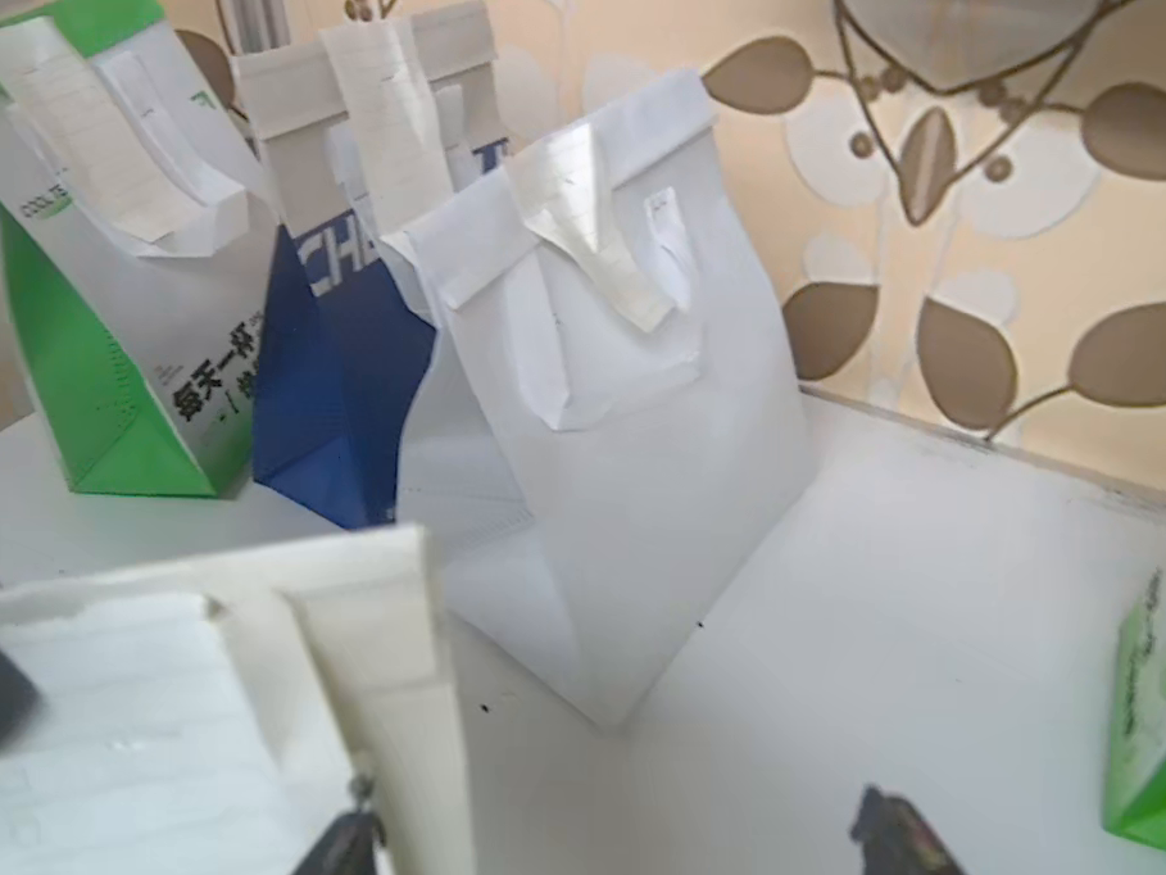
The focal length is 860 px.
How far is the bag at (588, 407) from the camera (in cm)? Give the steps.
Physical size: about 26.2 cm
Edge pixels: (507, 157), (670, 658)
Size in the image = sqrt((670 - 507)^2 + (658 - 157)^2) = 527 px
Distance from the camera = focal length * physical size / size in the image = 860 * 26.2 / 527 = 42.8 cm
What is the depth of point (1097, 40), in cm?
50.1
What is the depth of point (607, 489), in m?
0.43
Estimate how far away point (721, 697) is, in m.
0.45
